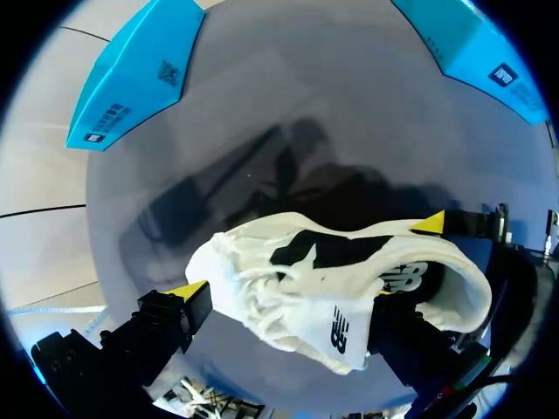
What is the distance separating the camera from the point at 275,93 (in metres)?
0.190

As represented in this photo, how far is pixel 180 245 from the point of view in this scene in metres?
0.249

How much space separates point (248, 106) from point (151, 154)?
19.4cm

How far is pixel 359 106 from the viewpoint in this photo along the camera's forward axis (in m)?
0.165

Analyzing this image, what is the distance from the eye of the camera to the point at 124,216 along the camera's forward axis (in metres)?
0.296

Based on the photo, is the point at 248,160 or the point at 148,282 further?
the point at 148,282

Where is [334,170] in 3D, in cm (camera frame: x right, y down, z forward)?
(5.8, -4.5, 18.2)

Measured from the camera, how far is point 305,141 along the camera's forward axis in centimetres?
18.7

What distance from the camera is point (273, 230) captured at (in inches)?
6.65

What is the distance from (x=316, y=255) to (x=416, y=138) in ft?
0.563

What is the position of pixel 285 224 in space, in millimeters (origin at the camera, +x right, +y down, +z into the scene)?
(7, 10, 175)

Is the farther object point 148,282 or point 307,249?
point 148,282

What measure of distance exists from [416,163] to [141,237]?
439 mm

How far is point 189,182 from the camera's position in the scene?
0.233 m

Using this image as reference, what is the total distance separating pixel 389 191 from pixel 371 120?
0.263 feet

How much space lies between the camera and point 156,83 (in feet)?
0.576

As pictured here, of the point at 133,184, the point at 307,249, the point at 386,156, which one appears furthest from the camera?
the point at 133,184
